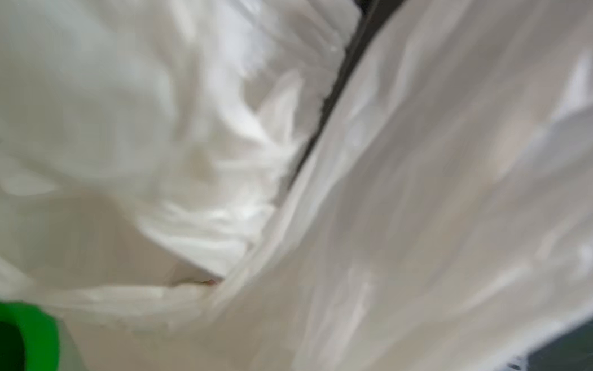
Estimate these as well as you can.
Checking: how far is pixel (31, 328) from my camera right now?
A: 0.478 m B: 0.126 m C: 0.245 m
C
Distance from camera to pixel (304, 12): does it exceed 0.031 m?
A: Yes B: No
A
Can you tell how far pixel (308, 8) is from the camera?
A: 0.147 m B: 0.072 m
B
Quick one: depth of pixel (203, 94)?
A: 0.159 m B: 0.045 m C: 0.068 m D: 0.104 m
C
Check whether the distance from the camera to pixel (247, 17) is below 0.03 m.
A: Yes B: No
B
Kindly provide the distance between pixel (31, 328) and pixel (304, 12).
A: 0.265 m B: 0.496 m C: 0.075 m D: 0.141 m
A
